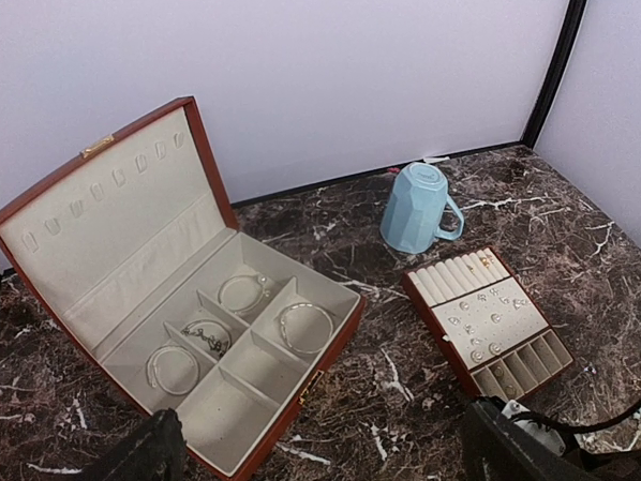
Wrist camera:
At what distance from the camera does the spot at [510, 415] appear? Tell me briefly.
The spot at [510, 415] sits 0.235 metres from the camera.

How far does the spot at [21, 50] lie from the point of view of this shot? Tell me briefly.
The scene depth at the spot at [21, 50] is 0.282 metres.

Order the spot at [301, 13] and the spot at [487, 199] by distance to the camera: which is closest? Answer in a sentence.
Out of the spot at [301, 13] and the spot at [487, 199], closest to the camera is the spot at [301, 13].

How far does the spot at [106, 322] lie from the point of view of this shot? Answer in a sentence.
The z-distance from the camera to the spot at [106, 322] is 0.317 metres.

